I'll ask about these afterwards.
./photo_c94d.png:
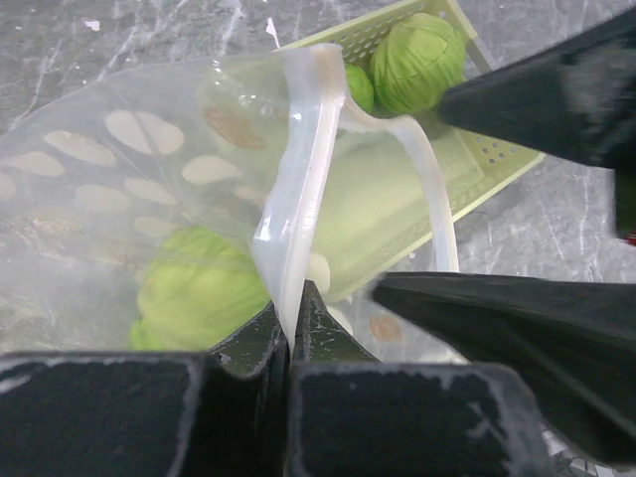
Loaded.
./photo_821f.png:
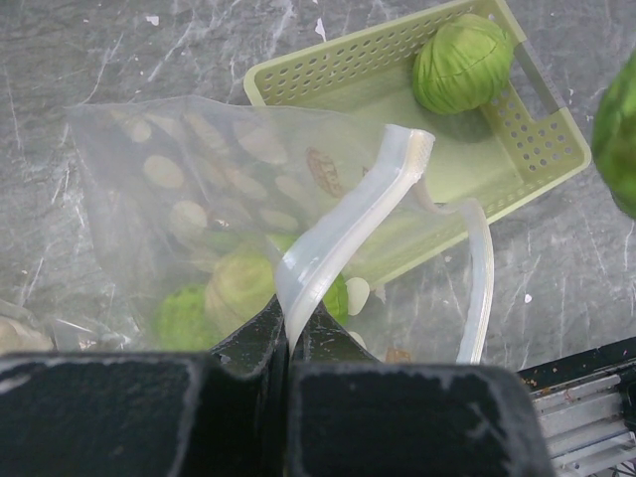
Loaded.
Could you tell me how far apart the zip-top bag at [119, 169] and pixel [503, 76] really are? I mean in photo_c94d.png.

Approximately 0.324 m.

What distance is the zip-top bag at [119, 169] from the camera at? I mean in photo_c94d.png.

The camera is 0.353 m from the zip-top bag at [119, 169].

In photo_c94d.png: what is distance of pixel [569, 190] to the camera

I'd say 0.506 m.

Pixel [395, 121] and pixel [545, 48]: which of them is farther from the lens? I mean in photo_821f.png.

That would be pixel [545, 48].

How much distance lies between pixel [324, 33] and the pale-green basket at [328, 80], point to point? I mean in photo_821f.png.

Roughly 0.090 m.

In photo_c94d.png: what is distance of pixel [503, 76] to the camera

Somewhere near 0.150 m.

